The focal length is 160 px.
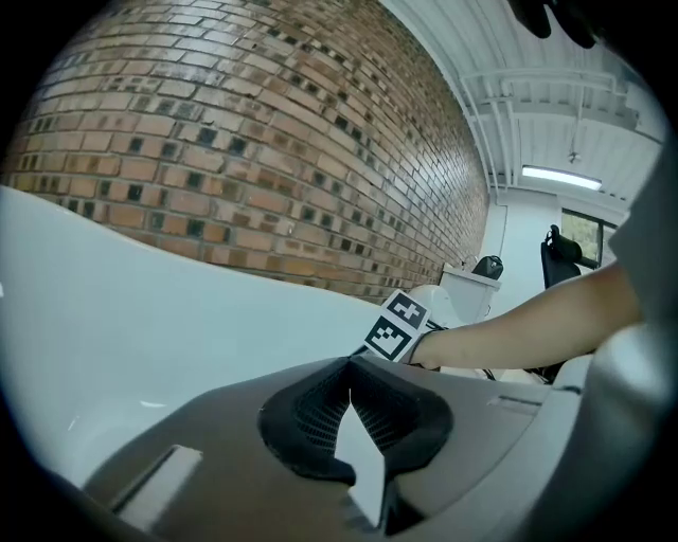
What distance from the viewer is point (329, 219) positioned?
0.533 meters

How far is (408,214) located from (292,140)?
639 mm

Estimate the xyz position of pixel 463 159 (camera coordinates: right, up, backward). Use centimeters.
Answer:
(112.1, 104.0, -108.2)

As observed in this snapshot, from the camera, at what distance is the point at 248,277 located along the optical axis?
394mm

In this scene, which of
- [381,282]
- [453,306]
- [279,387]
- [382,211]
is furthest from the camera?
[453,306]

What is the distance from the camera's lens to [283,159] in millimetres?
387

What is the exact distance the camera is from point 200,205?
30.7 centimetres

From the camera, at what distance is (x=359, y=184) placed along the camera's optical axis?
55.9 cm

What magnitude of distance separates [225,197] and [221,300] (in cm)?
26.5

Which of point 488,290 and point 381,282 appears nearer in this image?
point 381,282

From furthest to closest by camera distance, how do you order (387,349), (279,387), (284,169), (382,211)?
(382,211)
(284,169)
(387,349)
(279,387)

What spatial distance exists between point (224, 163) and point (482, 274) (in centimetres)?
214.0

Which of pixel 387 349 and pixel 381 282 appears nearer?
pixel 387 349

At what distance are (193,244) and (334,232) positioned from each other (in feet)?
1.416

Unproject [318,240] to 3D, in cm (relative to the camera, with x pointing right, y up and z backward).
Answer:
(-8.0, 10.4, -53.1)

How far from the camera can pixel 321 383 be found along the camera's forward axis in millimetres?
73

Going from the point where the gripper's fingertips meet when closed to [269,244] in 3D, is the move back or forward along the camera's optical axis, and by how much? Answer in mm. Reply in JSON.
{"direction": "forward", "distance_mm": 332}

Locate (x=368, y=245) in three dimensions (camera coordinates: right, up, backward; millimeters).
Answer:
(112, 114, -672)

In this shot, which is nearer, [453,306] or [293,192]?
[293,192]

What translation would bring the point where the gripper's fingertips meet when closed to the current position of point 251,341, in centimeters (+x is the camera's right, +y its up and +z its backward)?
(-26.4, -14.5, -28.7)

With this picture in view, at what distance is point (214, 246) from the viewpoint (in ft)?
1.165

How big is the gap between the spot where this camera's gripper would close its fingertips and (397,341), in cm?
12.4

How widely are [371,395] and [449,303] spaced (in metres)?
1.054

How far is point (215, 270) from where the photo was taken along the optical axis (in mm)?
343

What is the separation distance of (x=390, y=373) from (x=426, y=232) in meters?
1.043

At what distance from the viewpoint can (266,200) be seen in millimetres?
400

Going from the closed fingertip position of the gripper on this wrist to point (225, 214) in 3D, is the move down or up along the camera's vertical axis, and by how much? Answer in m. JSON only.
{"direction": "up", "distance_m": 0.203}
